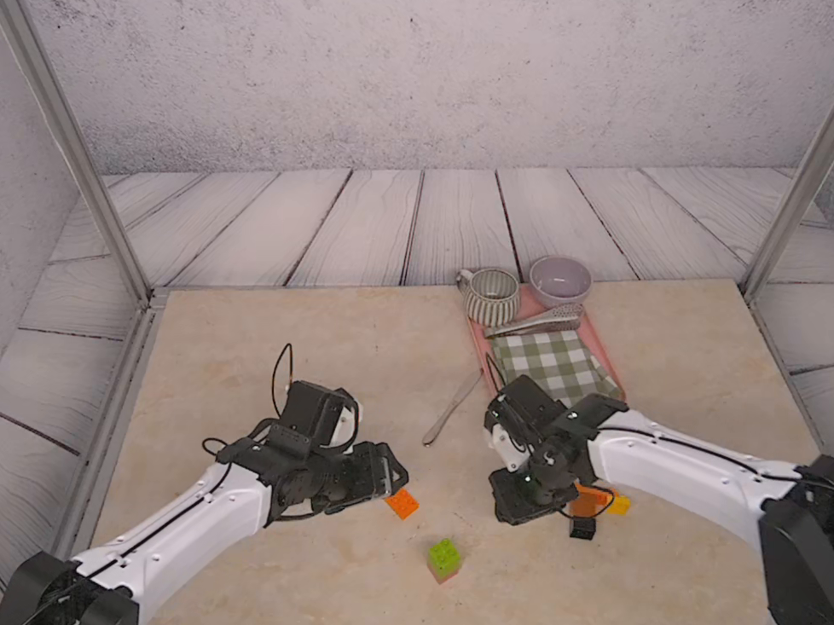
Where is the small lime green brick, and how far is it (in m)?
(444, 558), 0.845 m
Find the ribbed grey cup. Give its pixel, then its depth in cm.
(492, 296), 112.9 cm
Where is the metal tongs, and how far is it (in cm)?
(552, 320), 113.0 cm
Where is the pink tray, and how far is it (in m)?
(530, 311), 1.186 m
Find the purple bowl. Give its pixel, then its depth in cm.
(557, 281), 120.5 cm
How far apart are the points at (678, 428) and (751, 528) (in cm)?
56.7
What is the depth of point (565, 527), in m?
0.93
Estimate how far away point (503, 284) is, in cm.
118.7
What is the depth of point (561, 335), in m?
1.13
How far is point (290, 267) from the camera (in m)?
1.24
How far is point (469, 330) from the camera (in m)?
1.16
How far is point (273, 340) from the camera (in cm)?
117.2
